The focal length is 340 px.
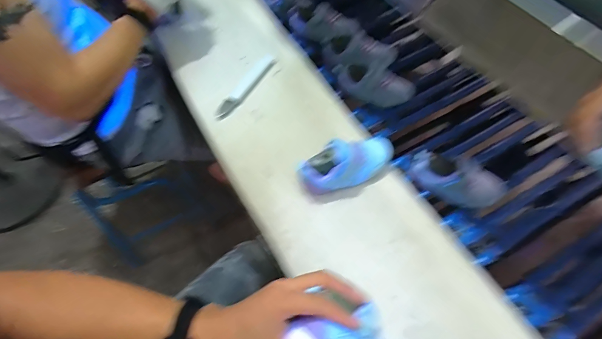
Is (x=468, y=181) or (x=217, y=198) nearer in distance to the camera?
(x=468, y=181)

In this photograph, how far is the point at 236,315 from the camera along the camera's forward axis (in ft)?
1.175

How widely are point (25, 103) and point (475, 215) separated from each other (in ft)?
2.737

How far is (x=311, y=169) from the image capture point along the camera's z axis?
518mm

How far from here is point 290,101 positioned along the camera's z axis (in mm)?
671

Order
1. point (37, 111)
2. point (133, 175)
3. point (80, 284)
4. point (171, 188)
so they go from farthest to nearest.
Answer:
point (133, 175) > point (171, 188) > point (37, 111) > point (80, 284)

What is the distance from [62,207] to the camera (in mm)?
1353

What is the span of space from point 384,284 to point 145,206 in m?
1.036

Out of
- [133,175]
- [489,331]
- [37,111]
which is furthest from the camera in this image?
[133,175]

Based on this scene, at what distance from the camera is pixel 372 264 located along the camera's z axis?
1.634 feet

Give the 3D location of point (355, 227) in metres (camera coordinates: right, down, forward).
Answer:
(0.083, 0.088, 0.524)

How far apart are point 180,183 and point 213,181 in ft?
0.395

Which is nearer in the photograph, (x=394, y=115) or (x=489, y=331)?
(x=489, y=331)

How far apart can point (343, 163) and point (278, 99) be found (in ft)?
0.751

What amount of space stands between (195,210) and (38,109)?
2.311ft

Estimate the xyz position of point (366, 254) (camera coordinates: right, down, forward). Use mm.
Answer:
(96, 125, 507)

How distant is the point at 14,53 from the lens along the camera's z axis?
50.7 centimetres

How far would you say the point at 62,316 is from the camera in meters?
0.336

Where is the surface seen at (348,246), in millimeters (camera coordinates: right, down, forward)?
(70, 115, 513)

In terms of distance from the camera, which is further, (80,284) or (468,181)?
(468,181)

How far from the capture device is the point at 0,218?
52.21 inches

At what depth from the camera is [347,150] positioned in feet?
1.681

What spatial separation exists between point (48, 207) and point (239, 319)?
135.6cm
